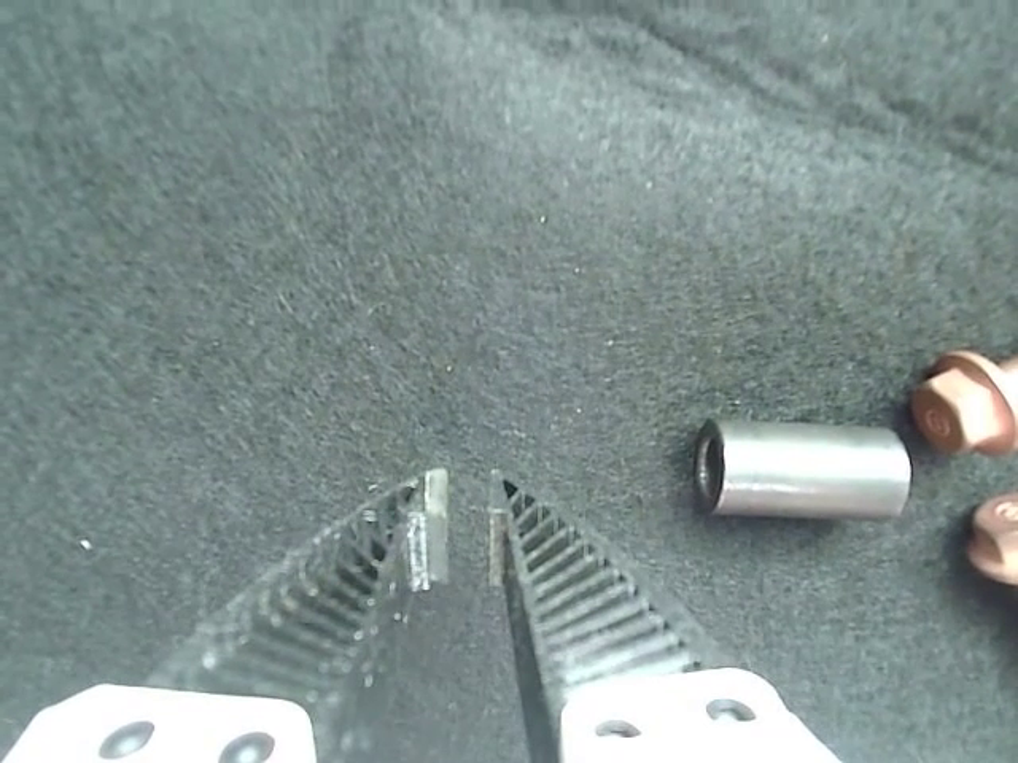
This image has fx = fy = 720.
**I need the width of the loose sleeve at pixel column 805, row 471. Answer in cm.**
1.6 cm or so.

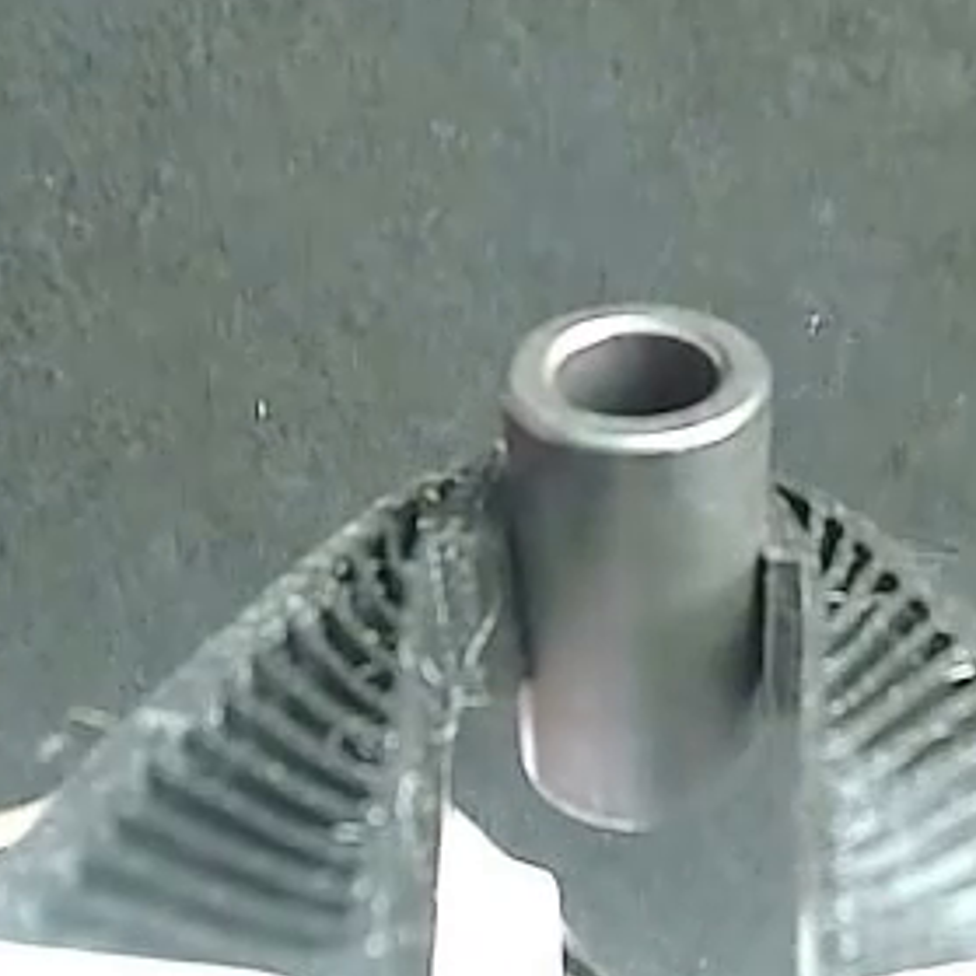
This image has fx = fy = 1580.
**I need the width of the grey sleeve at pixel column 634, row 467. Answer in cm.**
1.8 cm or so.

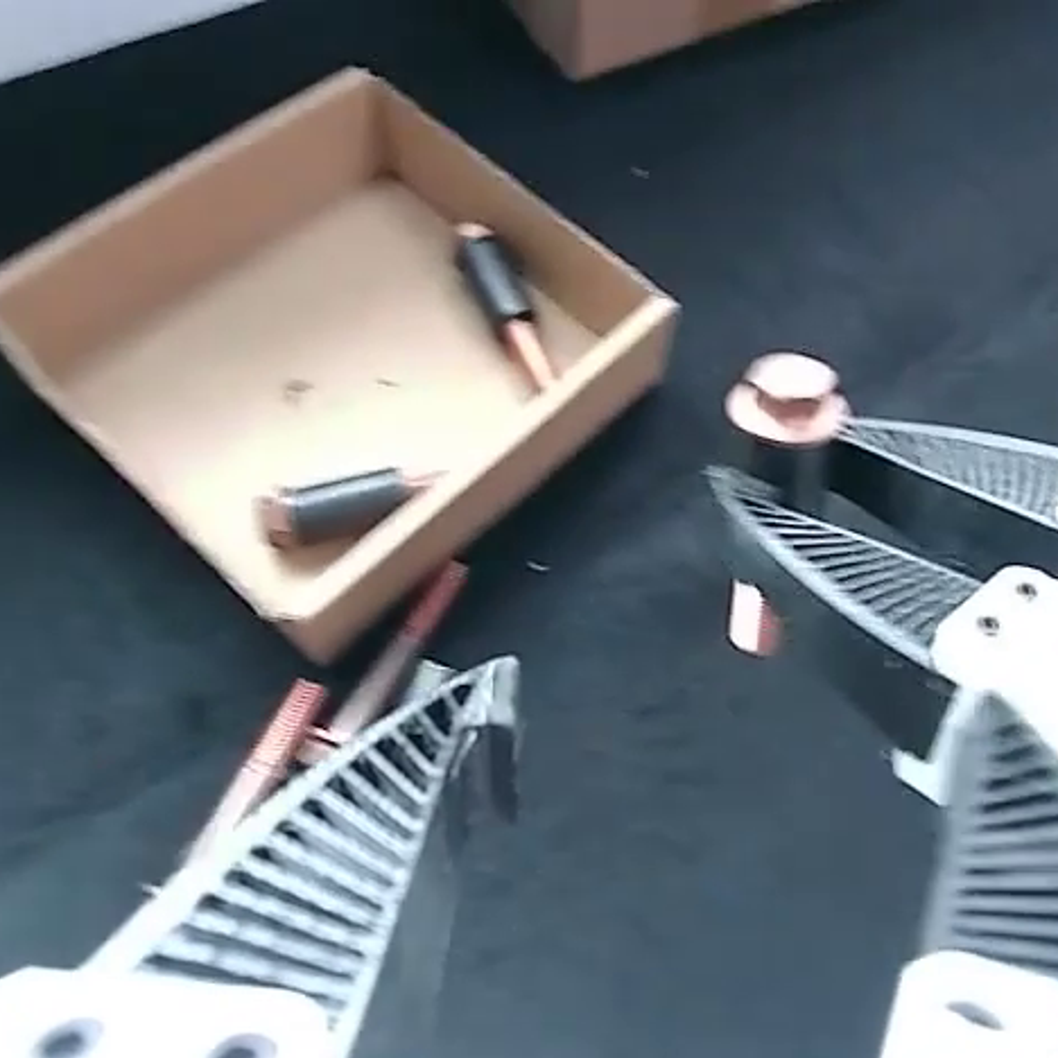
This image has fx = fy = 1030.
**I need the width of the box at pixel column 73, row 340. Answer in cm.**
15.3 cm or so.

